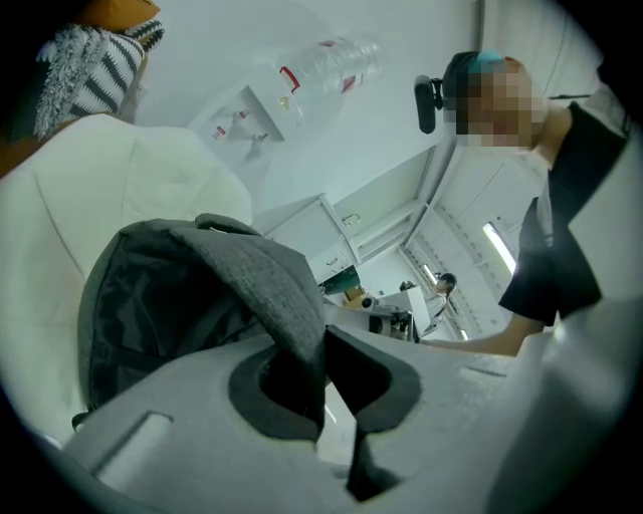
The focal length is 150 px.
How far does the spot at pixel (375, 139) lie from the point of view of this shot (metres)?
~1.01 m
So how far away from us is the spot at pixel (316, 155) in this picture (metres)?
~0.95 m
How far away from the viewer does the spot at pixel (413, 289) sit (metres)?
~0.20 m
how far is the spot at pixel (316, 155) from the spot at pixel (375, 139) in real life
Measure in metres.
~0.53 m
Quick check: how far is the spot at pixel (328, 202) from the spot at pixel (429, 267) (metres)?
~4.42 m
